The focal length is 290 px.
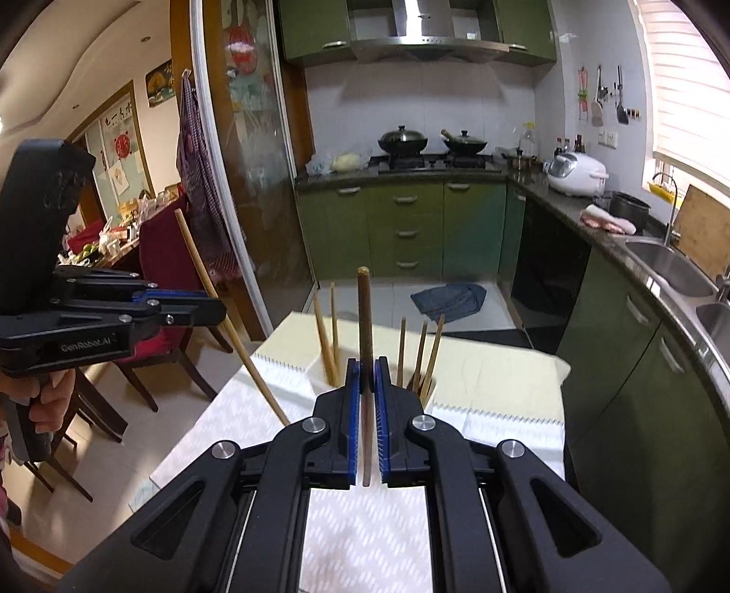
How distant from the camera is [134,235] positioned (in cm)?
146.6

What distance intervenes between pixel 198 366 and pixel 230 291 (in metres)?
0.551

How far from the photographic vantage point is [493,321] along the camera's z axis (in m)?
1.613

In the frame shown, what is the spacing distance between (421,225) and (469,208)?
1.029 ft

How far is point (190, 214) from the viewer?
1126 mm

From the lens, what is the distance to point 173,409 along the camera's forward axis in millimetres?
1240

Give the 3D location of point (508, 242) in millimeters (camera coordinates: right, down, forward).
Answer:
(874, -332, 1575)

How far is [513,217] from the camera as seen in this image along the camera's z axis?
144.7 cm

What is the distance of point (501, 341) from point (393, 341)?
1130mm

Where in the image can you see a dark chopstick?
(365,328)

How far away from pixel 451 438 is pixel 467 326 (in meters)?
1.644

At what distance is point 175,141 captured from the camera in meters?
1.955

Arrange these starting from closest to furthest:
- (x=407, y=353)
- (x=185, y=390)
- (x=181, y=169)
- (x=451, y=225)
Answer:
(x=407, y=353) < (x=181, y=169) < (x=185, y=390) < (x=451, y=225)

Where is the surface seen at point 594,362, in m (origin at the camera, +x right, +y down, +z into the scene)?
(0.781, 0.221, 0.727)

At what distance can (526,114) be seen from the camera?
5.245ft

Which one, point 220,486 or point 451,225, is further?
point 451,225

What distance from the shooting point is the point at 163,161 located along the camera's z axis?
2.063 metres

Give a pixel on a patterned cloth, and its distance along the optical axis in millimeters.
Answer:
(365, 542), 260 millimeters

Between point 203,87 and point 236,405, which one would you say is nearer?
point 236,405
